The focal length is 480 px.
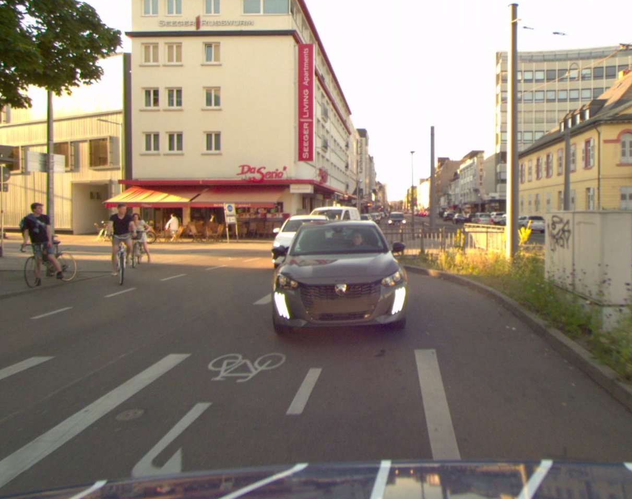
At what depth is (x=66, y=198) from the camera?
35858 millimetres

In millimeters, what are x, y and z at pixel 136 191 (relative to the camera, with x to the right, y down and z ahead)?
(-10604, -3612, 30914)

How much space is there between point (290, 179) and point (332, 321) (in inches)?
983

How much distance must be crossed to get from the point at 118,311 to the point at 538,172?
5239cm

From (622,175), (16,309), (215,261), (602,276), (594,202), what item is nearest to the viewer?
(602,276)

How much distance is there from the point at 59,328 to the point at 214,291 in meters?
3.31

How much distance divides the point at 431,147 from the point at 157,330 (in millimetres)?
21972

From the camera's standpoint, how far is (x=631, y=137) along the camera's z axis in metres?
36.7

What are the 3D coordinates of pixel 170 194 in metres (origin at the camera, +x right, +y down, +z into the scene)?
(-8.43, -3.38, 30.16)

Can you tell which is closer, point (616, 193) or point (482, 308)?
point (482, 308)

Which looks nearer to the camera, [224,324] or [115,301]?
[224,324]

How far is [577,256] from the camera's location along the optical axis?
18.4 ft

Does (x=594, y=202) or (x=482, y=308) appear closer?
(x=482, y=308)

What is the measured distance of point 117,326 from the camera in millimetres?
7991

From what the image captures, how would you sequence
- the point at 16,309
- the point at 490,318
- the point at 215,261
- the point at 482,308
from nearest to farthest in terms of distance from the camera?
the point at 490,318 → the point at 482,308 → the point at 16,309 → the point at 215,261

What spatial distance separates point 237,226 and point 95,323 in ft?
67.9

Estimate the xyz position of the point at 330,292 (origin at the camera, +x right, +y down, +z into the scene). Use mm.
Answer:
(209, 484, 5555)

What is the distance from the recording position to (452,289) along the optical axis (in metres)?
9.74

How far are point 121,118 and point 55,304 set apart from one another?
82.3 ft

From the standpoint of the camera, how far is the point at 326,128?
4464cm

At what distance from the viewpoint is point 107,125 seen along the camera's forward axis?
32914mm

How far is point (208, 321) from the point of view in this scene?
8.07 m

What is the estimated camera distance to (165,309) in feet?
30.1
